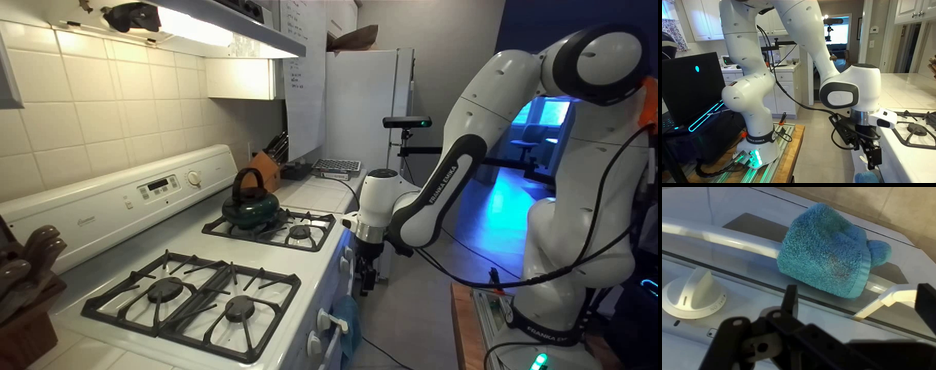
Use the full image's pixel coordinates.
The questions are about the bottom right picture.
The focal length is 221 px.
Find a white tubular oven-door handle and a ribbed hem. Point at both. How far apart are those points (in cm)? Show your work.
White tubular oven-door handle: pixel (742, 242), depth ≈ 28.4 cm
Ribbed hem: pixel (864, 272), depth ≈ 27.3 cm
Difference across the image ≈ 15.9 cm
Depth difference = 28.4 − 27.3 = 1.1 cm
Total distance = √(difference across the image² + depth difference²) = √(15.9² + 1.1²) = 15.9 cm
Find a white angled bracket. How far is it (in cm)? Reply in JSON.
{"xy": [897, 293], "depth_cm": 24.6}
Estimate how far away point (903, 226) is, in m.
0.99
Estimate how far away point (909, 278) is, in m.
0.48
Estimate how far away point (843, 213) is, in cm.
92.9
